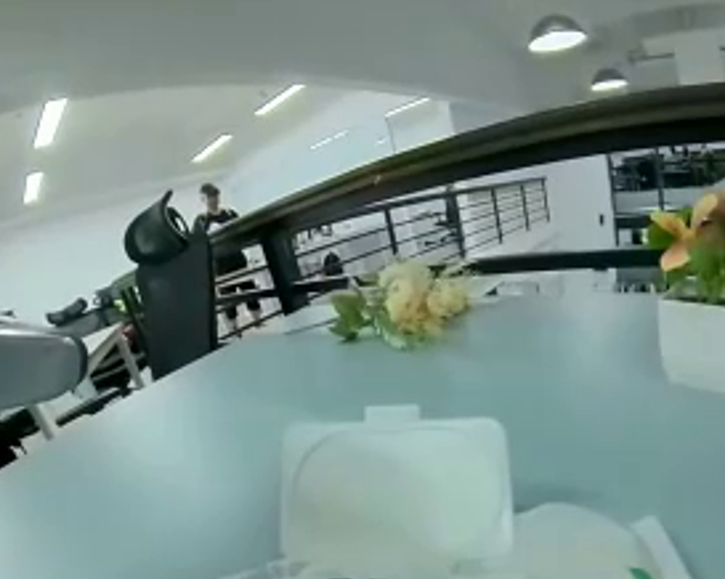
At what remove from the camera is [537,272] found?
26.95 inches

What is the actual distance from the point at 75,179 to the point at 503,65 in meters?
5.647

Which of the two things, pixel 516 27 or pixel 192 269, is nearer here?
pixel 192 269

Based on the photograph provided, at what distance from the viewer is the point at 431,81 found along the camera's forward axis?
14.117ft

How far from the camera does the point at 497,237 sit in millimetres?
5151

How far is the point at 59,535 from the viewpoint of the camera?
0.235m

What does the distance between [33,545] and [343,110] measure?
5.843 m

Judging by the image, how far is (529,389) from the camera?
0.297 metres

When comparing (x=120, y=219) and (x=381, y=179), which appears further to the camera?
(x=120, y=219)

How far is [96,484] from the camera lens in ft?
1.013

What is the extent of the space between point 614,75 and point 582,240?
2.516 metres

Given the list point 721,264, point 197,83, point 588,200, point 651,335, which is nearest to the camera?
point 721,264

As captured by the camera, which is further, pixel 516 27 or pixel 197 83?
pixel 516 27

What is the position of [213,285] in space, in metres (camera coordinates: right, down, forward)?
(-0.393, -0.020, 1.047)

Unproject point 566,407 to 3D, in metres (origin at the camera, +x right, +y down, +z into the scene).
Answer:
(0.146, 0.079, 0.256)

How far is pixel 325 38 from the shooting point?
323.8cm

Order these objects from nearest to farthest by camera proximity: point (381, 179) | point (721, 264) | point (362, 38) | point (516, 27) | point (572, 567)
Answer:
1. point (572, 567)
2. point (721, 264)
3. point (381, 179)
4. point (362, 38)
5. point (516, 27)

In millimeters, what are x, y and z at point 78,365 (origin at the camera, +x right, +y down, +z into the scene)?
(-110, 24, 135)

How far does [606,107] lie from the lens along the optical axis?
0.516m

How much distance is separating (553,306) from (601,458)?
32.0cm

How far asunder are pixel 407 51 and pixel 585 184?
3.740 m

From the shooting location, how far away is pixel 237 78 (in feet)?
9.424

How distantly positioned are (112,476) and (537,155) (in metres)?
0.701
